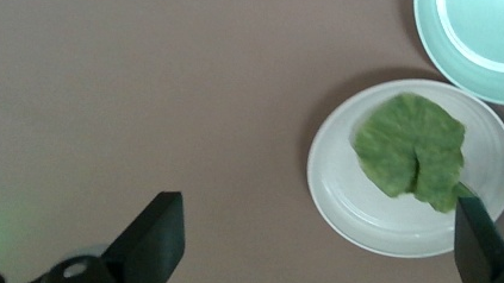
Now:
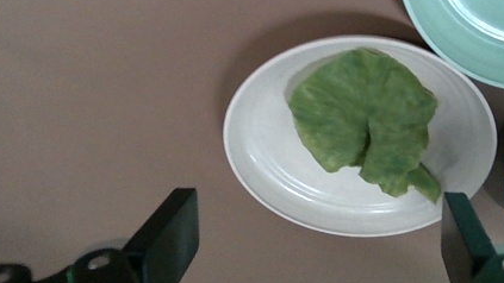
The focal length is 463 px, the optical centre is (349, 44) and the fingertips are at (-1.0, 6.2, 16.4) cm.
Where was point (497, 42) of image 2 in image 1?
[497, 73]
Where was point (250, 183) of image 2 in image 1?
[335, 223]
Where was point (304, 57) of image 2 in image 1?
[360, 105]
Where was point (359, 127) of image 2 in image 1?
[408, 156]
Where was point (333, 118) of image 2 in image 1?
[388, 153]
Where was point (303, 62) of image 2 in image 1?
[360, 110]
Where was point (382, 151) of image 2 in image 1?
[429, 171]
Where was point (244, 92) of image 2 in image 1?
[321, 139]
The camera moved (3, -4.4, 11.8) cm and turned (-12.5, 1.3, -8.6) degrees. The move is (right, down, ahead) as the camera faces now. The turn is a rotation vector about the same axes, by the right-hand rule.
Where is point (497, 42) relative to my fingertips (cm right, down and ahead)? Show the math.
In image 1: (497, 73)
Lens distortion: small
Without the rotation = (497, 73) rotated by (12.5, -1.3, 8.6) degrees = (488, -7)
Shift in y = -7 - 42 = -49 px
Pixels from centre = -7 - 44 = -51 px
Depth = (focal length * move down - pixels from centre * move ahead) / shift = (463 * (-4.4) - (-51) * 11.8) / (-49) = (-2037.2 - (-601.8)) / (-49) = -1435.4 / (-49) = 29.3 cm
Right of the camera = (x - centre x) * depth / focal length = (497 - 349) * 29.3 / 463 = 9.4 cm
Down from the camera = (y - centre y) * depth / focal length = (42 - 44) * 29.3 / 463 = -0.1 cm
From the fingertips = (right, down, depth) - fingertips = (9.4, -0.1, 29.3) - (-1.0, 6.2, 16.4) = (10.4, -6.3, 12.9) cm
Between the fingers? no
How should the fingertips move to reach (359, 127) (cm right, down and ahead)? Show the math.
In image 1: (408, 156)
Lens distortion: small
Without the rotation = (408, 156) rotated by (12.5, -1.3, 8.6) degrees = (386, 60)
Shift in y = 60 - 127 = -67 px
Pixels from centre = 60 - 44 = 16 px
Depth = (focal length * move down - pixels from centre * move ahead) / shift = (463 * (-4.4) - 16 * 11.8) / (-67) = (-2037.2 - 188.8) / (-67) = -2226 / (-67) = 33.2 cm
Right of the camera = (x - centre x) * depth / focal length = (359 - 349) * 33.2 / 463 = 0.7 cm
Down from the camera = (y - centre y) * depth / focal length = (127 - 44) * 33.2 / 463 = 6.0 cm
From the fingertips = (right, down, depth) - fingertips = (0.7, 6.0, 33.2) - (-1.0, 6.2, 16.4) = (1.7, -0.2, 16.8) cm
Between the fingers? no
